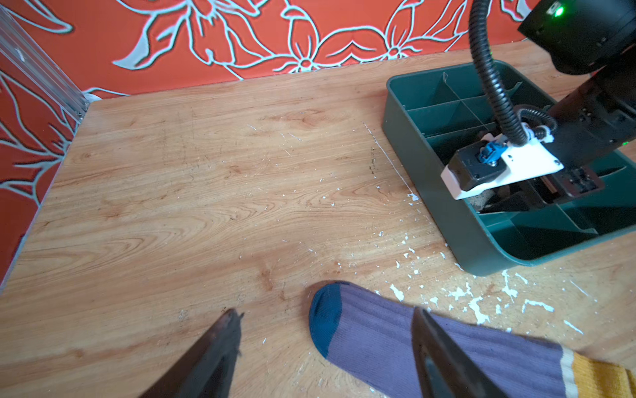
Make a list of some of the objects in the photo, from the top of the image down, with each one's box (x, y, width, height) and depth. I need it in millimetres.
green plastic divided box: [383, 61, 253, 215]; 376 mm
purple sock: [309, 282, 257, 116]; 245 mm

